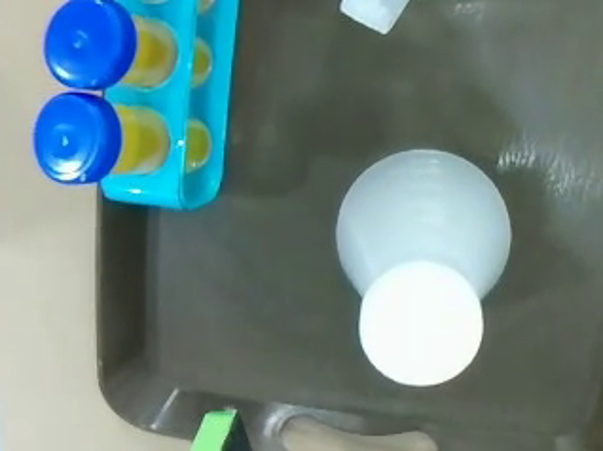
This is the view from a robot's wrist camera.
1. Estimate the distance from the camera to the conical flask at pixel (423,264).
8.2 inches.
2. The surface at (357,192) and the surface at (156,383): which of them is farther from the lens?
The surface at (156,383).
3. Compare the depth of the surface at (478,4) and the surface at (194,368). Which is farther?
The surface at (194,368).
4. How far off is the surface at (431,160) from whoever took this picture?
12.3 inches.
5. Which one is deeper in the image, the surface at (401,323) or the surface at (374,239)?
The surface at (374,239).
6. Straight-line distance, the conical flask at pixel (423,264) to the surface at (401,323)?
0.8 inches.
